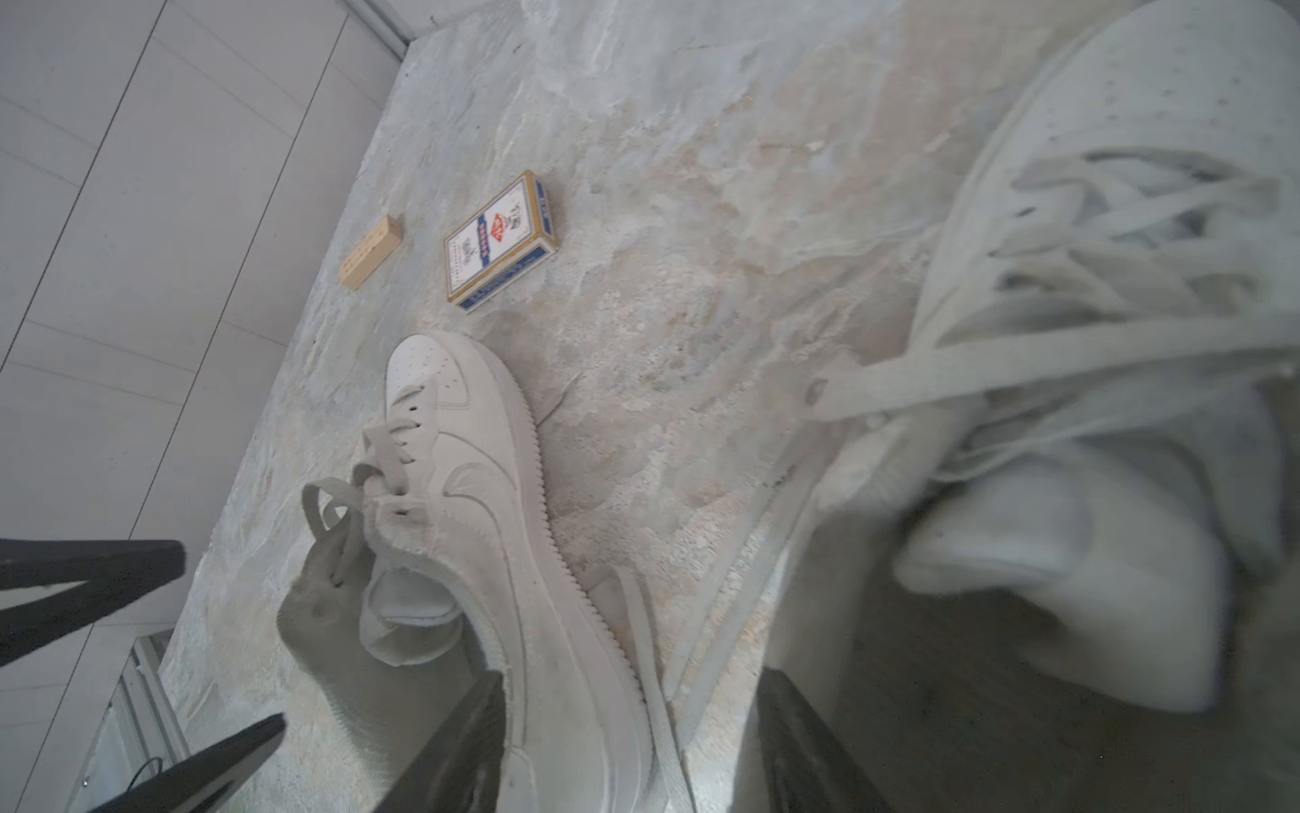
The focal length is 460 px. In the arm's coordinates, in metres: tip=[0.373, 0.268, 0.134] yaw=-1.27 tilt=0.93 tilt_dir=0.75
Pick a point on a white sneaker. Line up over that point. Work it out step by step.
White sneaker: pixel (593, 743)
Where the gripper would land: (772, 651)
Gap right in the picture ≈ -0.061 m
Gap up in the picture ≈ -0.030 m
Picture right, in the arm's axes = (cos(yaw), sin(yaw)) = (cos(-1.27), sin(-1.27)) = (0.296, -0.955)
Picture up, in the arm's axes = (-sin(yaw), cos(yaw)) = (0.955, 0.296)
Move = gap right * picture right + gap up * picture up = -0.061 * (0.296, -0.955) + (-0.030) * (0.955, 0.296) = (-0.047, 0.049) m
Goal = tip + move = (0.373, 0.268) + (-0.047, 0.049) = (0.326, 0.317) m
Length of the move = sqrt((-0.047)^2 + 0.049^2) = 0.068 m
Lined up already (within 0.02 m)? 0.068 >= 0.02, so no
